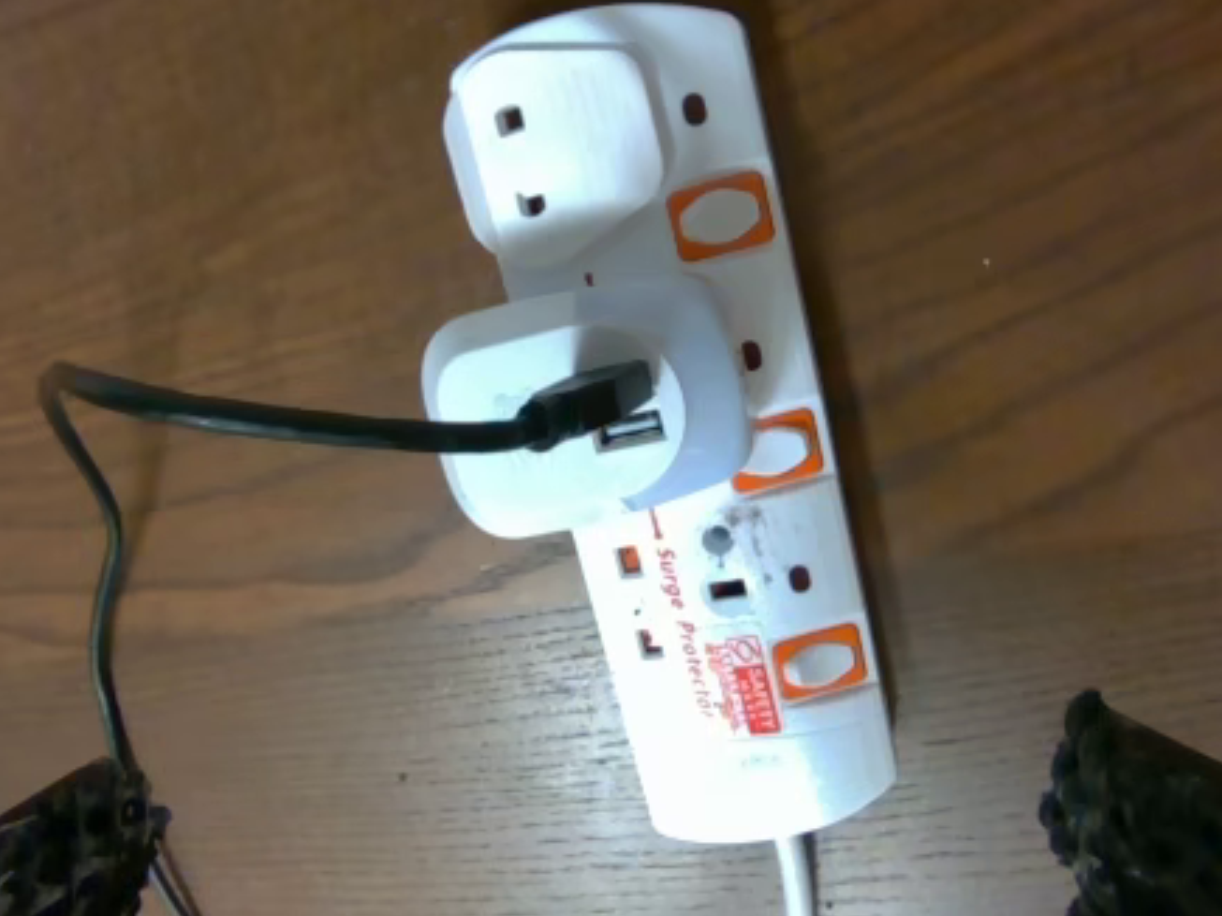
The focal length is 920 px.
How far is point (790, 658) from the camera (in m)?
0.221
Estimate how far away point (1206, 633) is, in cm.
21.8
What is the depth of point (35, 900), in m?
0.080
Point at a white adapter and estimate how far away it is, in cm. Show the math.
Location: (605, 122)
Edges: (448, 474), (819, 396)
Apparent size = √((819 - 448)² + (474 - 396)²) = 379 px
True size ≈ 8.6 cm
Depth = focal length × true size / apparent size = 920 × 8.6 / 379 = 20.9 cm
